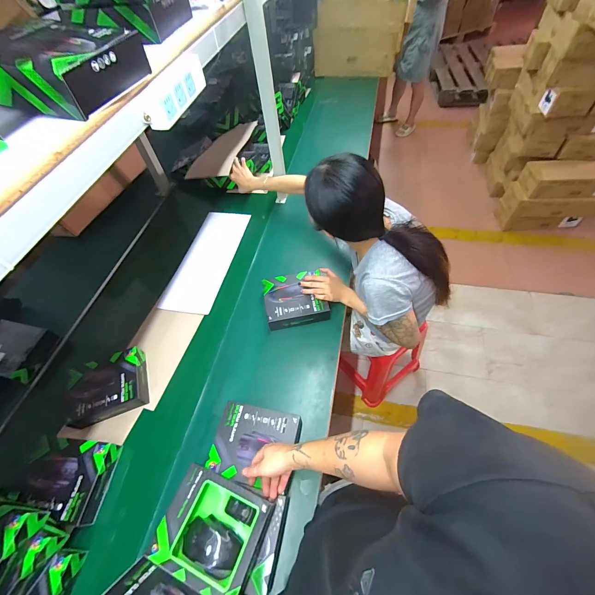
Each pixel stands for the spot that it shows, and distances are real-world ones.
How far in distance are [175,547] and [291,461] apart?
0.26m

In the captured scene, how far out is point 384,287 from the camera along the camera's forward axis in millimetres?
697

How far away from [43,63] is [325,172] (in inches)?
17.50

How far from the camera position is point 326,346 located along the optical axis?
2.736 feet

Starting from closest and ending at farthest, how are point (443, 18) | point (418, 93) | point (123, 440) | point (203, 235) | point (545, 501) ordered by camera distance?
point (545, 501), point (123, 440), point (203, 235), point (443, 18), point (418, 93)

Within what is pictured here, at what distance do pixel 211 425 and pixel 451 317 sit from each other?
1493mm

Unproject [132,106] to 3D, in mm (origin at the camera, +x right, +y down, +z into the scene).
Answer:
(-255, -295, 449)

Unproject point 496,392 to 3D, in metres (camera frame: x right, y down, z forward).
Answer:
(0.914, 0.435, 1.340)

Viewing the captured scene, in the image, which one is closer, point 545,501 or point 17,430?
point 545,501

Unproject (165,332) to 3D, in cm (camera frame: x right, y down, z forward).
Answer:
(-40.2, 10.6, 89.0)

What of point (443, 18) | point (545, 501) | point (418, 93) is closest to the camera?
point (545, 501)

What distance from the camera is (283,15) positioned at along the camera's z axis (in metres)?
1.91

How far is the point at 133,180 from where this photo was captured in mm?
1247

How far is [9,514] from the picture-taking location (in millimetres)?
529

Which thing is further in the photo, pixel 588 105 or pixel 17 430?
pixel 588 105

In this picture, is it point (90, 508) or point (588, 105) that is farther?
point (588, 105)

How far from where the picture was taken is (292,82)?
1497 millimetres

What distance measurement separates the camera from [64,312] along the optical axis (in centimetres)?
106.3

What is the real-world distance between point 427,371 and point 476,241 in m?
1.02

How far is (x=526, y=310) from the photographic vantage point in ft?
5.20

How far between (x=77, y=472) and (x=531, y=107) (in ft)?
7.89

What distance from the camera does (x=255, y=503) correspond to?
550 millimetres

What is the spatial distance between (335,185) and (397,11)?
4.914ft
